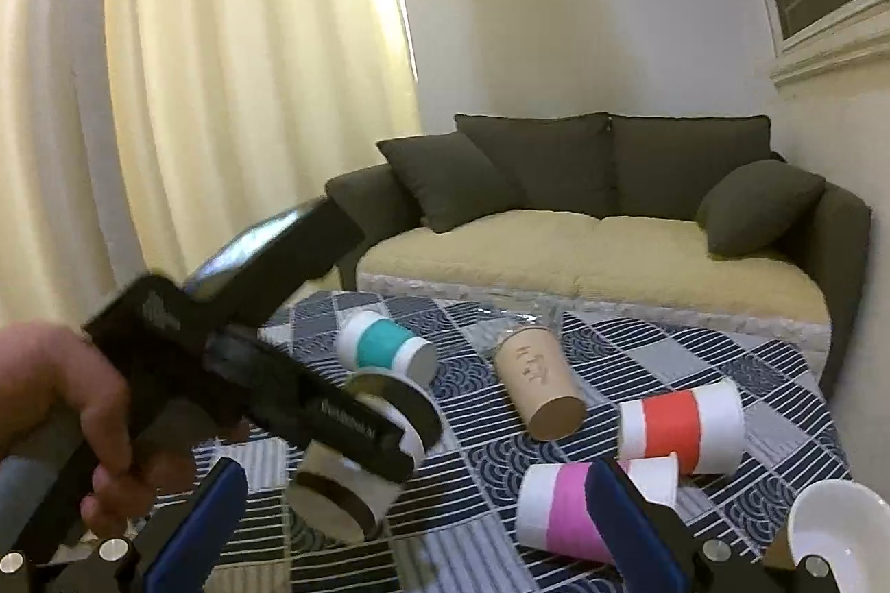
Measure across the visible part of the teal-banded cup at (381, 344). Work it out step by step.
Actual size ≈ 10.7 cm
Endpoints: (338, 335), (436, 356)
Size in pixels = sqrt((436 - 338)^2 + (356 - 335)^2) = 100 px
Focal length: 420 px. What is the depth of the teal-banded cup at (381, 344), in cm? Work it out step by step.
Depth = focal length * actual size / size in pixels = 420 * 10.7 / 100 = 44.9 cm
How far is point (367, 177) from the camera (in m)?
1.09
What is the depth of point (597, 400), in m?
0.37
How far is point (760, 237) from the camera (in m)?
0.66
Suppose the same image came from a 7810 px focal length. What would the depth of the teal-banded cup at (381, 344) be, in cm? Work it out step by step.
Depth = focal length * actual size / size in pixels = 7810 * 10.7 / 100 = 835.7 cm
